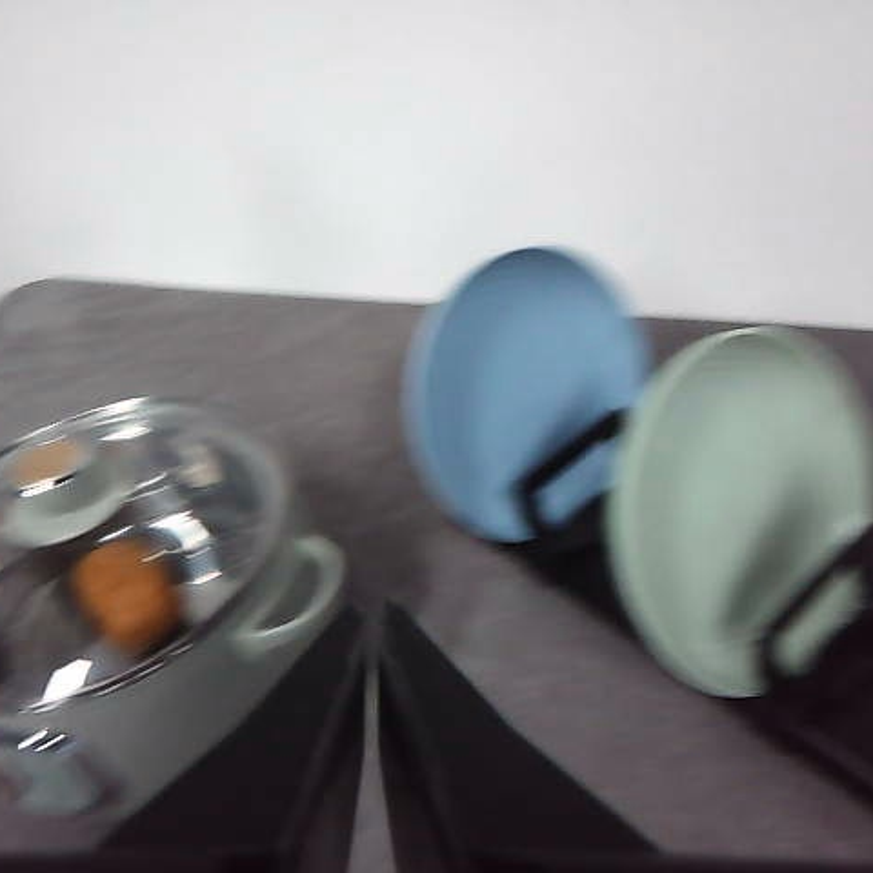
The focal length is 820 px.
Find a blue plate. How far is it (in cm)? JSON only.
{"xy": [531, 353], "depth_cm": 57.0}
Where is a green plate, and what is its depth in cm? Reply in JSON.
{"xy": [750, 459], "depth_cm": 48.2}
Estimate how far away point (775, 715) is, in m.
0.440
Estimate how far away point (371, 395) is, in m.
0.765
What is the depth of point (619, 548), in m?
0.414
